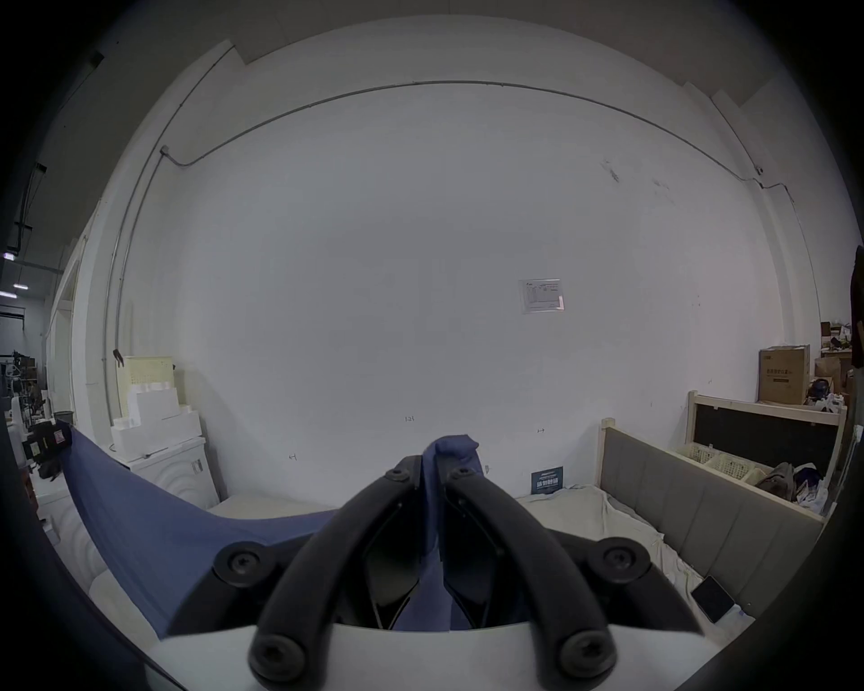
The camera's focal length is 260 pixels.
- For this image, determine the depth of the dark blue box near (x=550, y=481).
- 1090 mm
